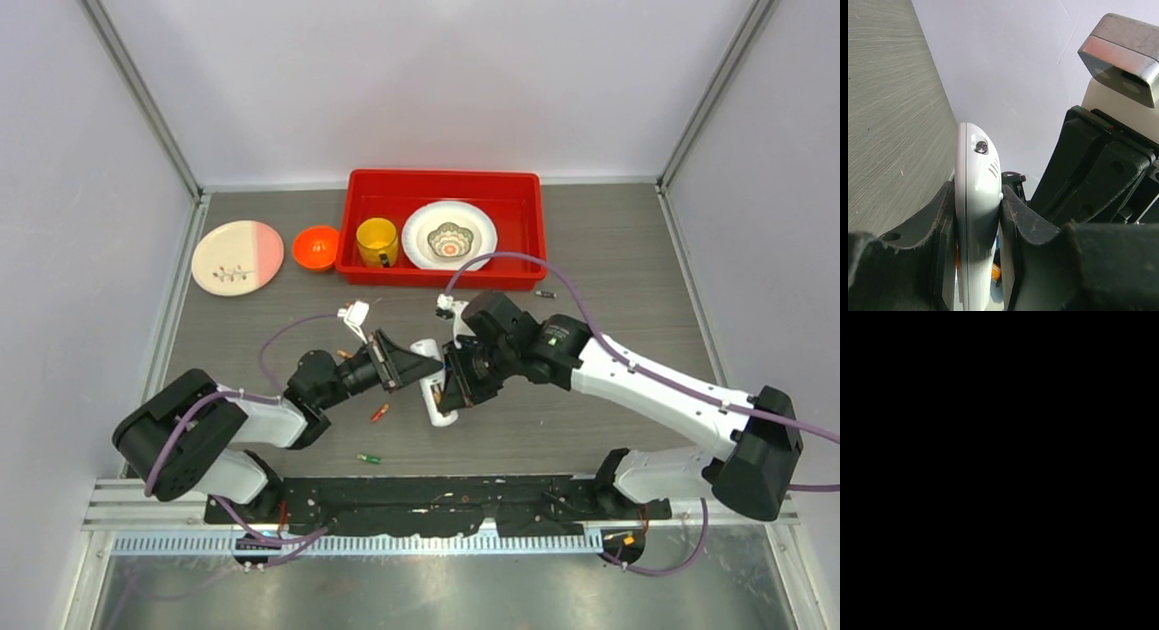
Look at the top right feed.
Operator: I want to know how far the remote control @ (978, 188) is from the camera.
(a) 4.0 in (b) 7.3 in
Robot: (a) 4.0 in
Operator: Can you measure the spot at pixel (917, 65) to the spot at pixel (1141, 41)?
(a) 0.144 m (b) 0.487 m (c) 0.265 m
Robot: (b) 0.487 m
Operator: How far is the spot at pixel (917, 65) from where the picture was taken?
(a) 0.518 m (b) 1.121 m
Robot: (a) 0.518 m
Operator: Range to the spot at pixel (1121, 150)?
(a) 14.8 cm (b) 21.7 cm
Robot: (a) 14.8 cm
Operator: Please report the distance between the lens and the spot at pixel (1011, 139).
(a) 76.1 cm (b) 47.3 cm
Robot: (a) 76.1 cm
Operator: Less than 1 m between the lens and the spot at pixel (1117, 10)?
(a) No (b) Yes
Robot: (b) Yes
